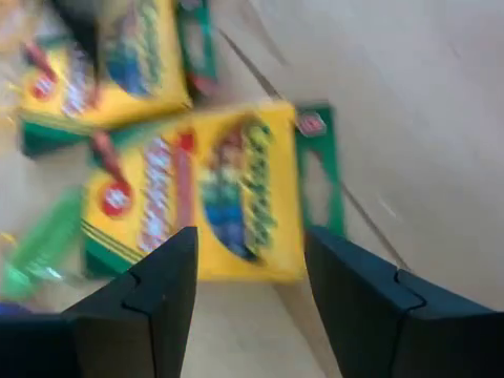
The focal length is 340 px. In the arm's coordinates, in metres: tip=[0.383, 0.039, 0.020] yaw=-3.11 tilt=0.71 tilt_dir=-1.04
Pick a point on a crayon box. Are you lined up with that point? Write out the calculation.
Crayon box: pixel (206, 200)
Spot straight below the gripper: (275, 249)
Error right in the image ~ -0.027 m
Error up in the image ~ 0.021 m
Image right, in the arm's axes = (cos(yaw), sin(yaw)) = (cos(-3.11), sin(-3.11)) = (-1.000, -0.032)
Image up, in the arm's axes = (-sin(yaw), cos(yaw)) = (0.032, -1.000)
Move = error right * image right + error up * image up = -0.027 * (-1.000, -0.032) + 0.021 * (0.032, -1.000) = (0.028, -0.020) m
Goal = tip + move = (0.383, 0.039) + (0.028, -0.020) = (0.411, 0.019) m
Distance to move = sqrt(0.028**2 + (-0.020)**2) = 0.034 m
Lined up (within 0.02 m)? 0.034 >= 0.02, so no
